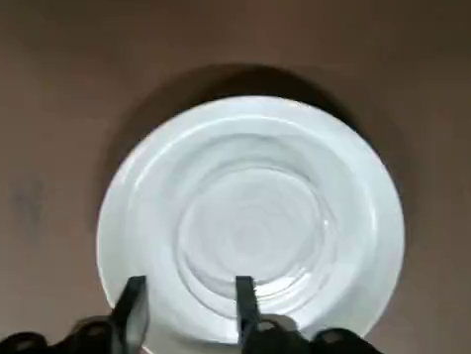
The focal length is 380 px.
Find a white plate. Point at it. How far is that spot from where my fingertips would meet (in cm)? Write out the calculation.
Where the fingertips would meet: pixel (194, 292), depth ≈ 15.6 cm
White plate: pixel (263, 188), depth ≈ 23.8 cm
Forward = object depth - fingertip depth = 23.8 - 15.6 = 8.2 cm
Right of the fingertips ≈ 3.9 cm
Down from the fingertips ≈ -3.6 cm
Straight-line distance = √(forward² + right² + down²) = √(8.2² + 3.9² + (-3.6)²) = 9.8 cm
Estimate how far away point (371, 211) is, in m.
0.24
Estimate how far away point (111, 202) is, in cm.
22.3
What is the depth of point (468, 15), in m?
0.23
